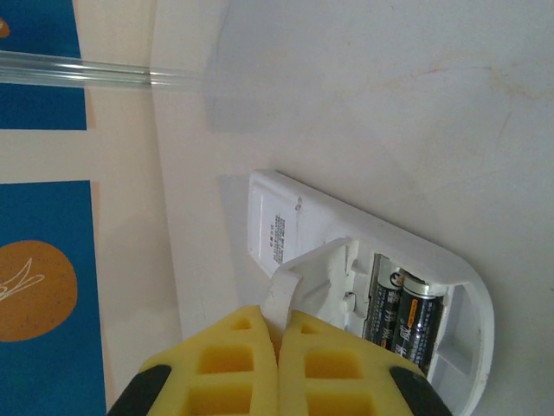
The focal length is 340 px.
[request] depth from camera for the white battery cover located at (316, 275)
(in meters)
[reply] 0.10 meters
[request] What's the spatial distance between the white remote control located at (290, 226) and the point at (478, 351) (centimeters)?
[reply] 8 centimeters
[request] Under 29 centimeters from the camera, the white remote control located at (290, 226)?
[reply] yes
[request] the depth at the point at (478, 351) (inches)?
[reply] 4 inches
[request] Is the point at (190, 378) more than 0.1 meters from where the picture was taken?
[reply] no
